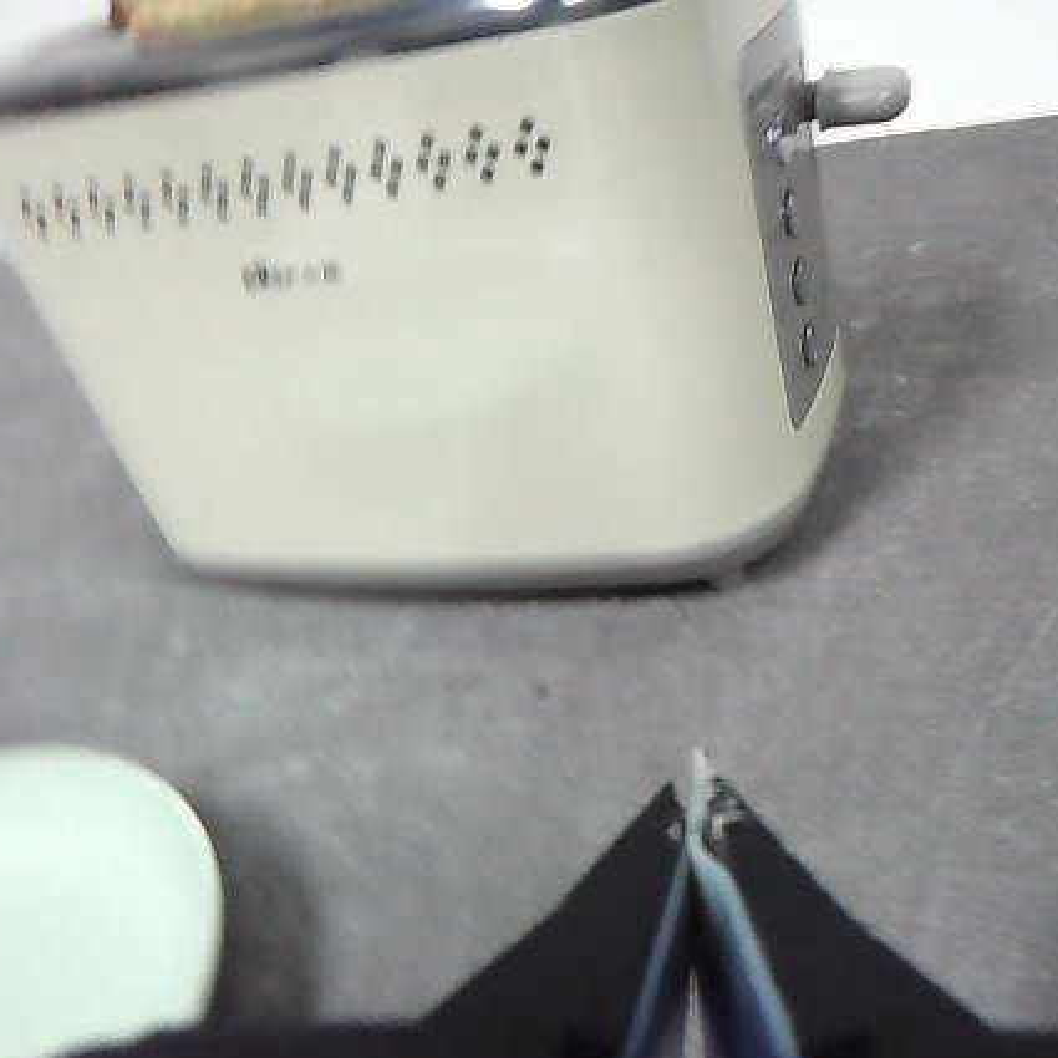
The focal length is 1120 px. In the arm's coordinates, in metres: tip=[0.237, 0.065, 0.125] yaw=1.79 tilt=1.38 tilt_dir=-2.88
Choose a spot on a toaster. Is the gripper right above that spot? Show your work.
Toaster: at (424, 292)
Going straight down, the gripper lands: below the image
Offset right in the image: about -0.075 m
Offset up in the image: about 0.203 m
Image right, in the arm's axes = (cos(yaw), sin(yaw)) = (cos(1.79), sin(1.79)) = (-0.217, 0.976)
Image up, in the arm's axes = (-sin(yaw), cos(yaw)) = (-0.976, -0.217)
Move = offset right * image right + offset up * image up = -0.075 * (-0.217, 0.976) + 0.203 * (-0.976, -0.217) = (-0.182, -0.117) m
New position = tip + move = (0.237, 0.065) + (-0.182, -0.117) = (0.055, -0.052) m
Length of the move = sqrt((-0.182)^2 + (-0.117)^2) = 0.216 m
Lined up (within 0.02 m)? 0.216 >= 0.02, so no
